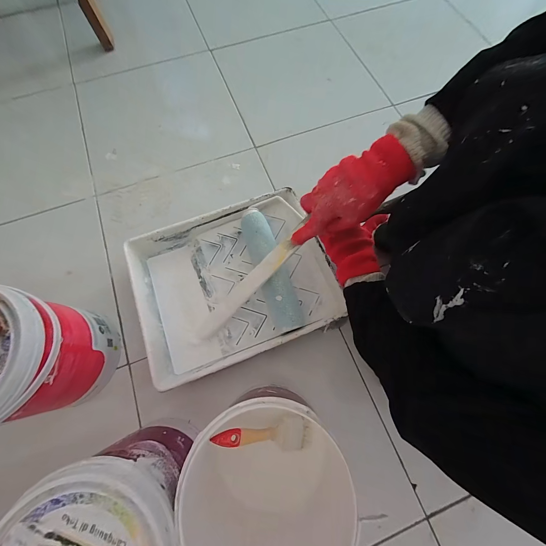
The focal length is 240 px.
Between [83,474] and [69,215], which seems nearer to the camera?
[83,474]

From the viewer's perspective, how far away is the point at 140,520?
226mm

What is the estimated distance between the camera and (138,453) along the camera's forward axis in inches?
11.46

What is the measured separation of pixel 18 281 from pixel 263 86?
2.872 feet

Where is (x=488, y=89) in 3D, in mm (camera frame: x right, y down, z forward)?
(185, -158, 208)

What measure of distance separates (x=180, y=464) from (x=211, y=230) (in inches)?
15.28

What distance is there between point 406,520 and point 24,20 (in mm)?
1671

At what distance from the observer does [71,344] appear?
355mm

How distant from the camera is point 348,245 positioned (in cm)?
41.2

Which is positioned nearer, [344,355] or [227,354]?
[227,354]

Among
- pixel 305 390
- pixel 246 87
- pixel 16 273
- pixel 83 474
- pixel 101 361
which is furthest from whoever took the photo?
pixel 246 87

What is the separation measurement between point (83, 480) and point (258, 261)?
35.2 centimetres

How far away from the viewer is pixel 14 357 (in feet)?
0.915

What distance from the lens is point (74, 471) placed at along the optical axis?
24.0 cm

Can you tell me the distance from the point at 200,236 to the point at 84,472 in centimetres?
38.3

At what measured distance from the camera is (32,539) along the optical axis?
21.9 centimetres

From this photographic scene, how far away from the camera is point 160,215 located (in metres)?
0.554

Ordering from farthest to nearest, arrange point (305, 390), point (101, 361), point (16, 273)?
1. point (16, 273)
2. point (305, 390)
3. point (101, 361)

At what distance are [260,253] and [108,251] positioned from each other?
0.345 meters

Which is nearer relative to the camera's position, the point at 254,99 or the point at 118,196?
the point at 118,196

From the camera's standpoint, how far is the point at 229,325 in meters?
0.455

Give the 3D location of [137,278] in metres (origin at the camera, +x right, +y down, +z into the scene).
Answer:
(-0.257, 0.010, 0.462)

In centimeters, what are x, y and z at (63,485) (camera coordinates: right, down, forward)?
(-20.0, 20.3, 23.2)
